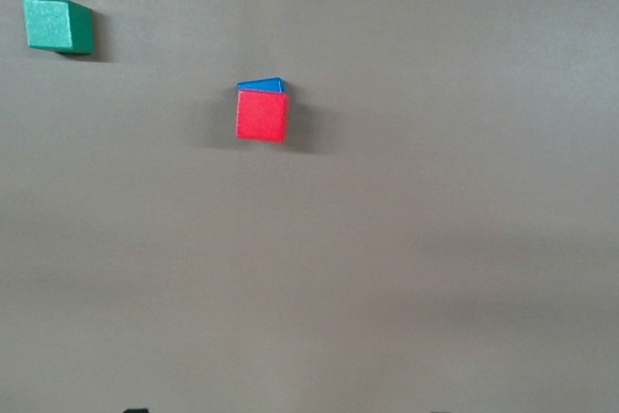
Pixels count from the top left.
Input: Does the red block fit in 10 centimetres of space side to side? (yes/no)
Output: Yes.
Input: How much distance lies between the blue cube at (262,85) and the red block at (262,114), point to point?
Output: That's roughly 5.4 centimetres.
